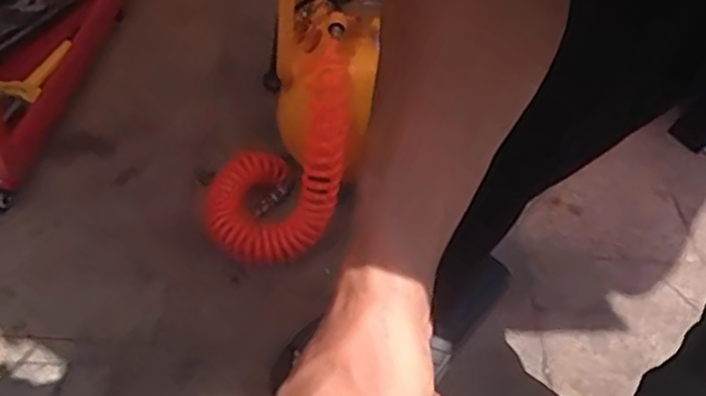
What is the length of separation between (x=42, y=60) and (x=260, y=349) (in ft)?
1.911

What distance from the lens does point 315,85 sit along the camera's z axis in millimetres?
874

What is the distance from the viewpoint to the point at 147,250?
1004 mm

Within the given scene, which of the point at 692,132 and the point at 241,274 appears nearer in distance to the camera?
the point at 692,132

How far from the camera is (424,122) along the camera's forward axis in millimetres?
308

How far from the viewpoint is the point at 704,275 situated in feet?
3.444

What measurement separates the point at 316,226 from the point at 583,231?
0.449 metres

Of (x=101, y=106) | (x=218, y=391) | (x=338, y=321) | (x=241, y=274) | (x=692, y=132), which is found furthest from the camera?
(x=101, y=106)

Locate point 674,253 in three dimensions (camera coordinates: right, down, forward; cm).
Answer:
(51.4, 8.9, 109.2)

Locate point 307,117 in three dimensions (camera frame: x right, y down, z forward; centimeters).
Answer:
(-6.0, -10.6, 90.0)

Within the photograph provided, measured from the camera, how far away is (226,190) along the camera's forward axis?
104.2 cm

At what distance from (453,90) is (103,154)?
0.951m

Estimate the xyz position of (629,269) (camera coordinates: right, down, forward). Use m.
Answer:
(0.435, 0.112, 1.071)

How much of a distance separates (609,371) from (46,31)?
1014 mm

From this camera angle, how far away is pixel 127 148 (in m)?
1.177

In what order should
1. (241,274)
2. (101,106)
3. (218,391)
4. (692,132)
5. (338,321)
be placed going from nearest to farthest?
(338,321), (692,132), (218,391), (241,274), (101,106)

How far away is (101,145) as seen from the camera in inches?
44.82

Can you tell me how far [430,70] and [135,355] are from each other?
2.343ft

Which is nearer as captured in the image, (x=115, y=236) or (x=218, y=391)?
(x=218, y=391)

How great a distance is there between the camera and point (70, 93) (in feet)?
3.578

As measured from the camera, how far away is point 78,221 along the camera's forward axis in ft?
3.385

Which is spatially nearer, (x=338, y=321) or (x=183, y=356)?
(x=338, y=321)

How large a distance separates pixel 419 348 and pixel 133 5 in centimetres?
115.5
